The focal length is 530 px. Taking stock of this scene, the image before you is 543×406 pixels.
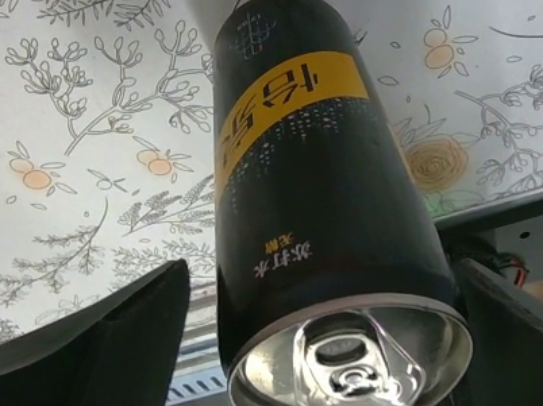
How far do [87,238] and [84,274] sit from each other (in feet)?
0.104

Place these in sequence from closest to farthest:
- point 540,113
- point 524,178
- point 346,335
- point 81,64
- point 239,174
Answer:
1. point 346,335
2. point 239,174
3. point 81,64
4. point 540,113
5. point 524,178

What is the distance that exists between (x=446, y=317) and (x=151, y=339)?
0.203ft

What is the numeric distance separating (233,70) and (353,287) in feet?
0.323

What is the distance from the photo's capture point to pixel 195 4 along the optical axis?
20.6 cm

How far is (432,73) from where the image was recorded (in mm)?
233

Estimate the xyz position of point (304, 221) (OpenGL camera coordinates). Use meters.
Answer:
(0.007, -0.004, -0.112)

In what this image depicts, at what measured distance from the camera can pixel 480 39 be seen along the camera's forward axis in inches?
8.73

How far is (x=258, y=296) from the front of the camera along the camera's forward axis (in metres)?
0.107

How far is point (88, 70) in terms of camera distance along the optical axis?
22.3 cm

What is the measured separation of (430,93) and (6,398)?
217 mm

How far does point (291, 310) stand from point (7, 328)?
303 mm

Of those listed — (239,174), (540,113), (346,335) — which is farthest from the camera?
(540,113)

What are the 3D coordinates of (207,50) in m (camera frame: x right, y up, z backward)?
(-0.026, 0.063, -0.220)

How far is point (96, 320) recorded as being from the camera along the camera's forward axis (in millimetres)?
101

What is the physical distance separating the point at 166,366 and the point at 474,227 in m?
0.228

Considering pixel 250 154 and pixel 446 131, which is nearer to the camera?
pixel 250 154

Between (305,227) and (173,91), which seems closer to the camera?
(305,227)

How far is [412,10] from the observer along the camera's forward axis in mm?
211

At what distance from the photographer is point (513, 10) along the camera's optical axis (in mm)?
213

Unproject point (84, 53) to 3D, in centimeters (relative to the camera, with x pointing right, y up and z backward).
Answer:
(-7.4, 6.0, -21.8)

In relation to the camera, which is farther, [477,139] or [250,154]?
[477,139]

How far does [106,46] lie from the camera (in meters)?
0.216
